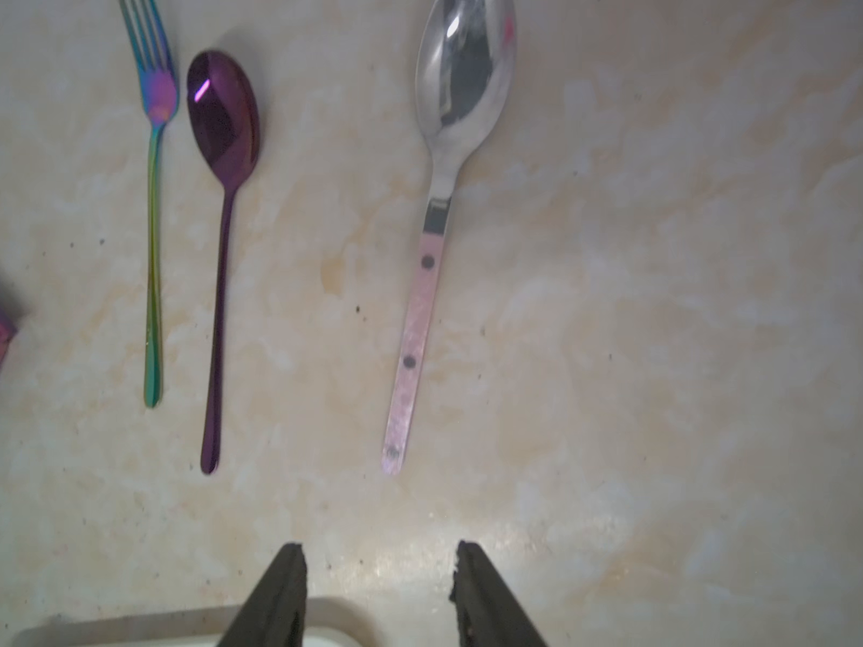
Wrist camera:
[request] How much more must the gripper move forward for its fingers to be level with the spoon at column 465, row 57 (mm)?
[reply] Close to 126 millimetres.
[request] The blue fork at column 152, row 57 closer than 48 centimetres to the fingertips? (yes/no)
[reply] Yes.
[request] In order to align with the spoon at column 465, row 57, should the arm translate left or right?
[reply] Pretty sure it's right.
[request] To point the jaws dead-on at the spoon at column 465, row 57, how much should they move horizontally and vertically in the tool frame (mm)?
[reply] Move 28 millimetres to the right and 117 millimetres up.
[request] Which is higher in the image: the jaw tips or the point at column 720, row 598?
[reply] In the image, the jaw tips appear higher than the point at column 720, row 598.
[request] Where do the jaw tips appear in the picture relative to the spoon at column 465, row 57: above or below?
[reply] The jaw tips appear below the spoon at column 465, row 57 in the picture.
